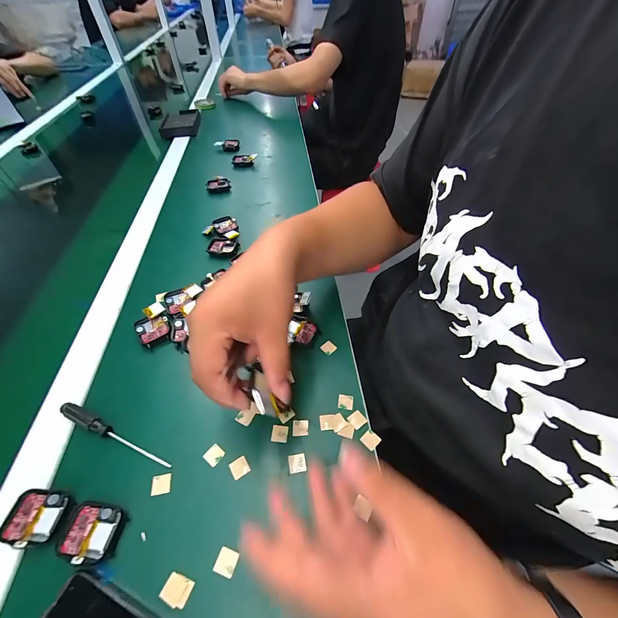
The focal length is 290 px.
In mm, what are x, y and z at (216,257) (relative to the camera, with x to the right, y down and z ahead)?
(-144, -80, 449)

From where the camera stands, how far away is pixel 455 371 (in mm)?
268

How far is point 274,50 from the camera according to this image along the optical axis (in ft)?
3.453

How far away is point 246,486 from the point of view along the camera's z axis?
26.2cm

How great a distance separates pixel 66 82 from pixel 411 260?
66.62 inches

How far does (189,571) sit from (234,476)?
0.224ft

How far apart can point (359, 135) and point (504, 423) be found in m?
1.075

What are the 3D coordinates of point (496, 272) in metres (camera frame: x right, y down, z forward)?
(0.139, -0.027, 0.214)

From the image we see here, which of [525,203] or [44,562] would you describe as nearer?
[525,203]

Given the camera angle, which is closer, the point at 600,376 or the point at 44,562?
the point at 600,376

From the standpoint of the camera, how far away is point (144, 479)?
10.34 inches

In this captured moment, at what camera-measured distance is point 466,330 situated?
0.827 feet

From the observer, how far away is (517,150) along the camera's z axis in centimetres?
19.9

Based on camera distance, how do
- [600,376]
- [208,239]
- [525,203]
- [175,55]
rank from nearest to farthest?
[600,376] < [525,203] < [208,239] < [175,55]

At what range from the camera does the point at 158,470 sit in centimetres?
26.7

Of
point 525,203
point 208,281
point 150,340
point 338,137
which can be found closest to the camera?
point 525,203

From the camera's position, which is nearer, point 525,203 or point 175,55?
point 525,203

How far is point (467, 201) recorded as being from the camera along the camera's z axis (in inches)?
9.29

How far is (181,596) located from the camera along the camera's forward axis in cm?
21.4

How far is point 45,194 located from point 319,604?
5.004 ft

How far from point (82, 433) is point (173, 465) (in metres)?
0.099

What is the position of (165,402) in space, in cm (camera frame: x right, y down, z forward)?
(-15.3, 10.0, 31.0)

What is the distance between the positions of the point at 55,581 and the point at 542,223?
0.422 m
